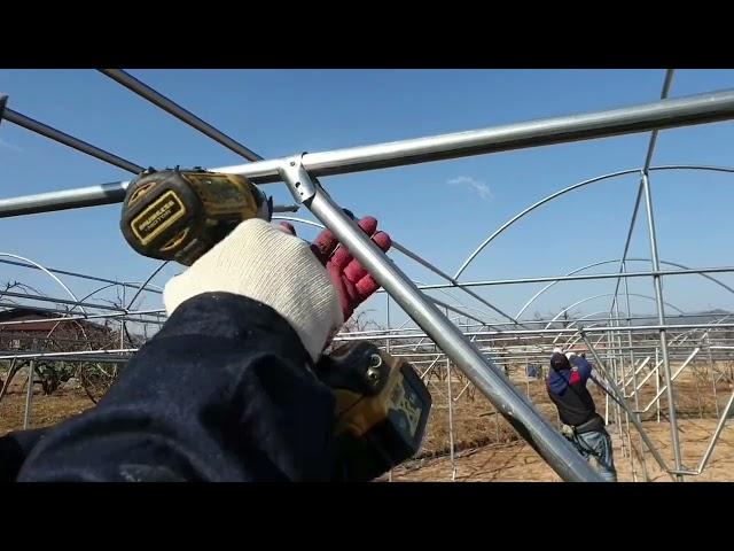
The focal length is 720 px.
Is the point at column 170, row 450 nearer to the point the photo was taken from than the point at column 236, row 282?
yes
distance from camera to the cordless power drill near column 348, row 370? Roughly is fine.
approximately 48 centimeters
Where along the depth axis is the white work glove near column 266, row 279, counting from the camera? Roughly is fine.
approximately 42 centimeters
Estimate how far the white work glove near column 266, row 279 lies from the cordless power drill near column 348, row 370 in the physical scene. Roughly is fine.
approximately 10 centimeters
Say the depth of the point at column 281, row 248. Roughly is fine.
approximately 44 centimeters
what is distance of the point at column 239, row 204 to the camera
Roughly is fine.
approximately 49 centimeters
